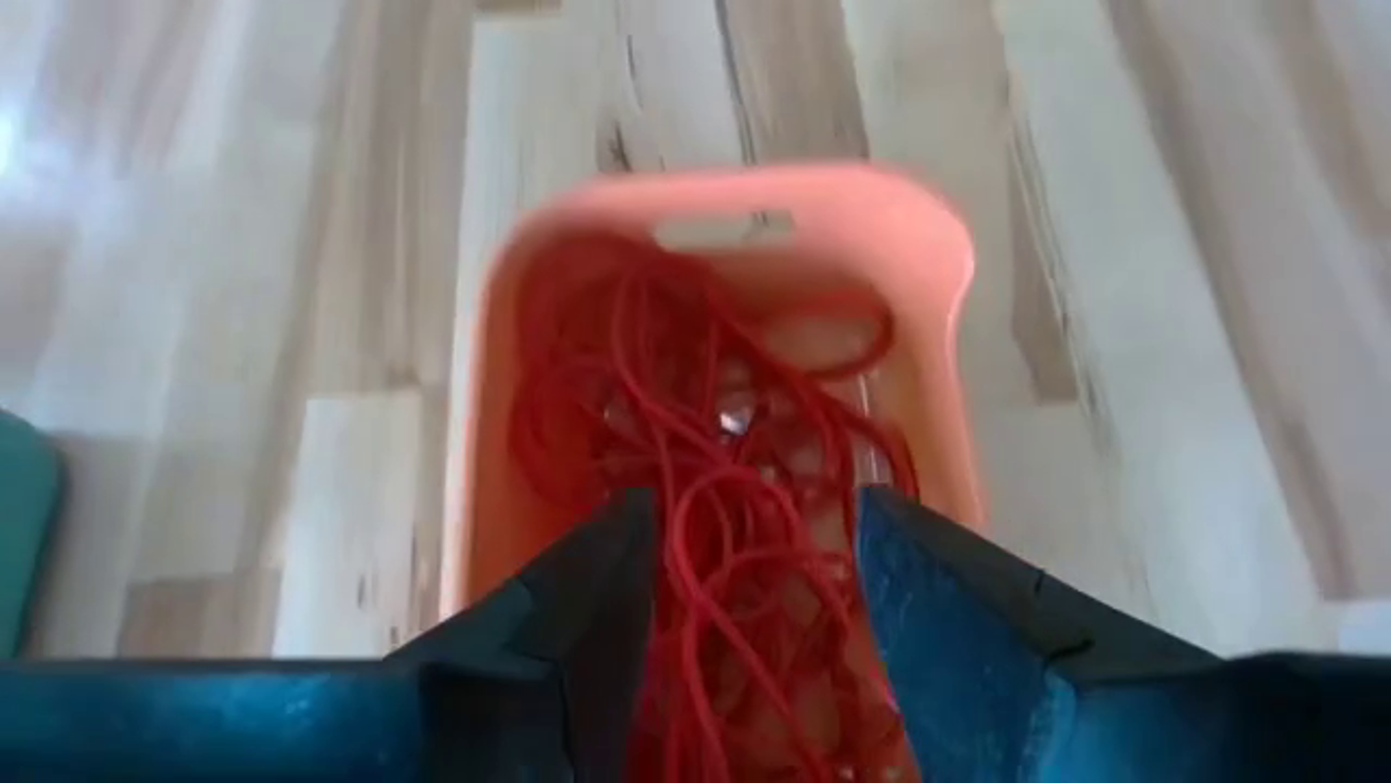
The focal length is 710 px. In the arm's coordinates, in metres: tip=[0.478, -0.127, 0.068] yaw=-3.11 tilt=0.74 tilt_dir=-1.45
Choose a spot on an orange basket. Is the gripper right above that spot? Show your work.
Orange basket: pixel (876, 238)
Going straight down, the gripper lands at: (765, 570)
Offset right in the picture ≈ 0.028 m
Offset up in the picture ≈ 0.071 m
Picture right, in the arm's axes = (cos(yaw), sin(yaw)) = (cos(-3.11), sin(-3.11)) = (-1.000, -0.032)
Picture up, in the arm's axes = (-sin(yaw), cos(yaw)) = (0.032, -1.000)
Move = offset right * picture right + offset up * picture up = 0.028 * (-1.000, -0.032) + 0.071 * (0.032, -1.000) = (-0.026, -0.072) m
Target = tip + move = (0.478, -0.127) + (-0.026, -0.072) = (0.452, -0.199) m
Length of the move = sqrt((-0.026)^2 + (-0.072)^2) = 0.077 m
Lined up (within 0.02 m)? 0.077 >= 0.02, so no
